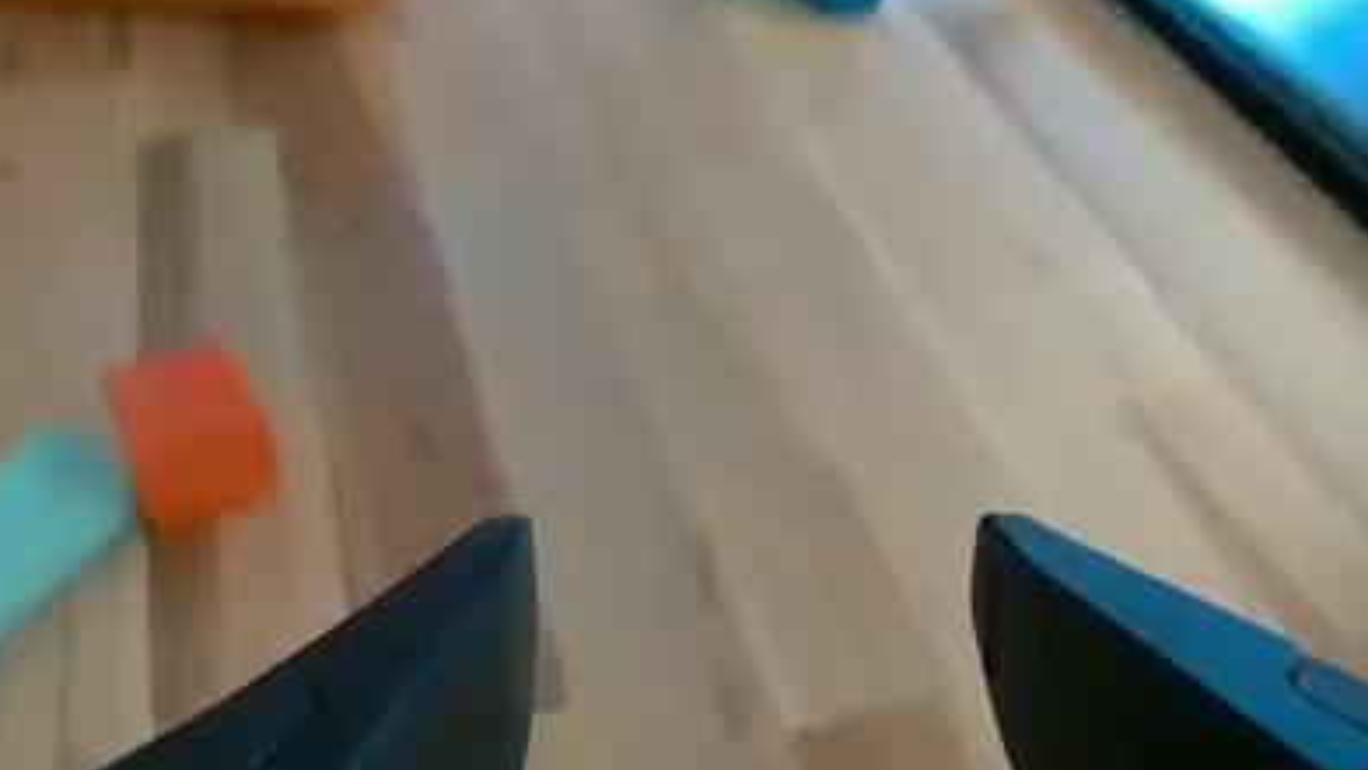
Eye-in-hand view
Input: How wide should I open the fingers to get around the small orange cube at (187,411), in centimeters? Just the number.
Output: 3.1
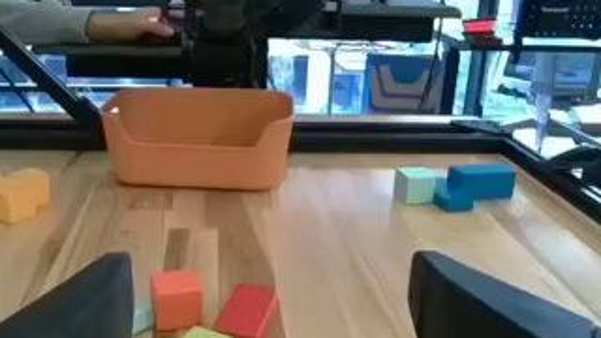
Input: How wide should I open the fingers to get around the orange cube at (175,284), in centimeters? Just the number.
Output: 3.1
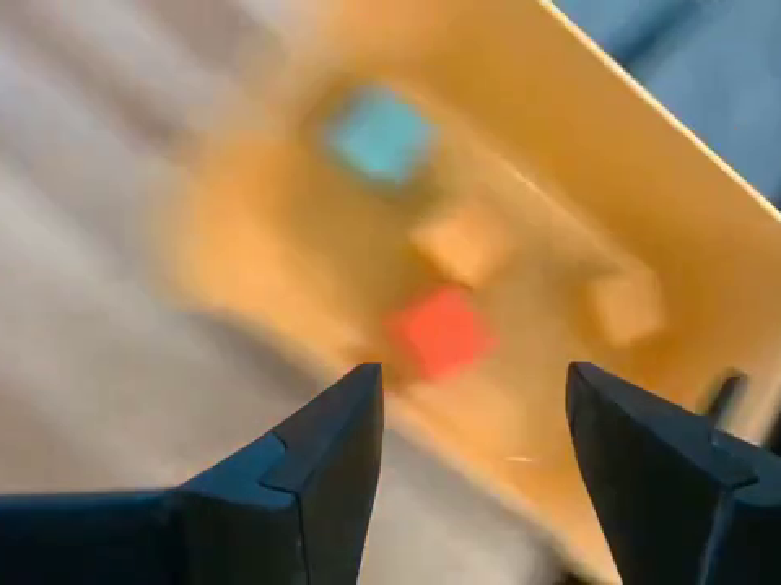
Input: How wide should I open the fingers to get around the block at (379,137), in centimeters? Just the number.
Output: 3.7
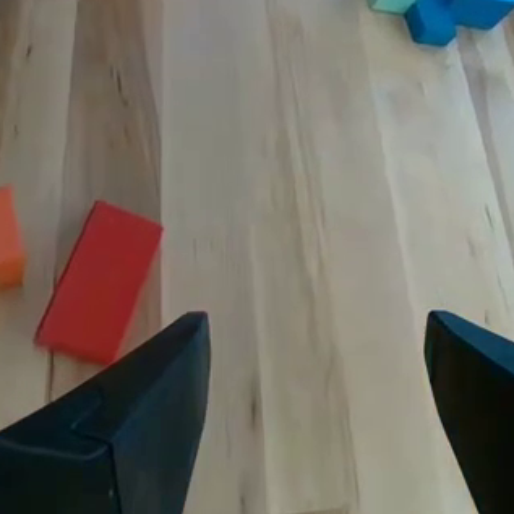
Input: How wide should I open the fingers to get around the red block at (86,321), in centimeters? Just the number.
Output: 2.9
